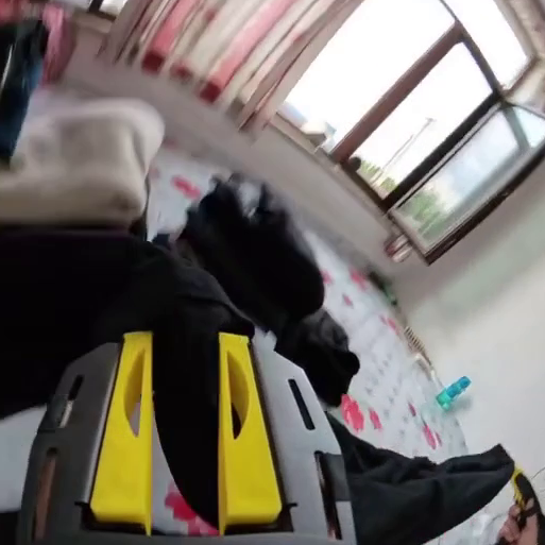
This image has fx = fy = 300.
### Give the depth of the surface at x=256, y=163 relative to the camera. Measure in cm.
173.2 centimeters

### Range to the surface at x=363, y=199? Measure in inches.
78.9 inches

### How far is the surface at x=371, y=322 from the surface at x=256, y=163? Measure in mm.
1089 millimeters

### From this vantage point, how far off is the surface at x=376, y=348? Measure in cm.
139.1 centimeters

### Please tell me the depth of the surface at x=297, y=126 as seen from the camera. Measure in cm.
188.4 centimeters

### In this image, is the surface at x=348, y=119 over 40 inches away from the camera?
Yes

